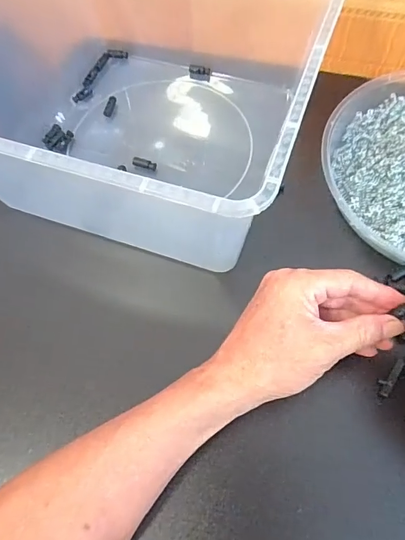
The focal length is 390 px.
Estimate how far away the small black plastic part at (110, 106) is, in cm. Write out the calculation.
Edge pixels: (114, 96), (106, 117)
Actual size ≈ 2.5 cm
Size in the image = √((114 - 106)² + (117 - 96)²) = 22 px
Distance = focal length × actual size / size in the image = 390 × 2.5 / 22 = 44.3 cm
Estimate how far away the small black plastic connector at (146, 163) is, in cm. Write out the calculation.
Edge pixels: (132, 160), (156, 167)
Actual size ≈ 2.6 cm
Size in the image = √((156 - 132)² + (167 - 160)²) = 25 px
Distance = focal length × actual size / size in the image = 390 × 2.6 / 25 = 40.6 cm
